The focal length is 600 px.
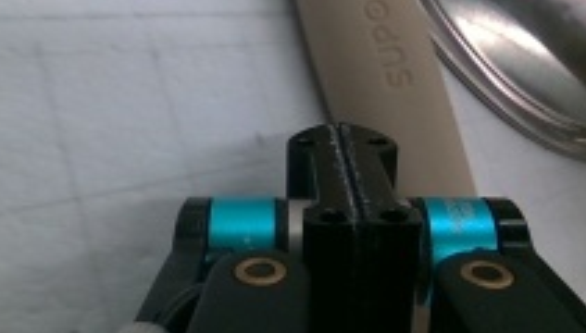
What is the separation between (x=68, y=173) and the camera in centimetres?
8.8

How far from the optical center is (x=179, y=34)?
0.356ft

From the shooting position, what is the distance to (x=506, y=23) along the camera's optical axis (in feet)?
0.532

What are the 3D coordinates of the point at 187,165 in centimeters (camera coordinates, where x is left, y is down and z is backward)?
(1.8, 0.0, -10.0)

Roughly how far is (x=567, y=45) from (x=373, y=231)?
13.9 centimetres

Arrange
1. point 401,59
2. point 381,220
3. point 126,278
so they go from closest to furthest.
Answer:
point 381,220, point 126,278, point 401,59

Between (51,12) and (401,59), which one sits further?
(401,59)

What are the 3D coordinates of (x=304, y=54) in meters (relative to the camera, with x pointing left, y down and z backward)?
(-0.002, -0.023, -0.125)

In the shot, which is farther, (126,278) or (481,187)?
(481,187)

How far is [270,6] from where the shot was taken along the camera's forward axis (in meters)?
0.124

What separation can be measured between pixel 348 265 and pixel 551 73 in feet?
0.418

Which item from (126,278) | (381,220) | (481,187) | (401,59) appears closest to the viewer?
(381,220)

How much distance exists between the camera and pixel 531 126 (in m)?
0.158

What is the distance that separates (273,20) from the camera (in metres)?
0.123

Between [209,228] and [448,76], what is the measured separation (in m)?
0.098

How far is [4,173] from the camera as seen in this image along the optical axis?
0.272 ft

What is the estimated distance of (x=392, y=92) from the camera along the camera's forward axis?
11.0 cm

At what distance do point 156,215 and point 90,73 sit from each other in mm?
25

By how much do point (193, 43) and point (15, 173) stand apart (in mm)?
41

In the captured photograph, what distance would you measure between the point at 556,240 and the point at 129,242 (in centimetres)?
10.9

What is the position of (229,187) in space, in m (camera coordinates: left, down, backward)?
(0.011, 0.004, -0.103)

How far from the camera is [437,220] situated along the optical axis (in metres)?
0.070
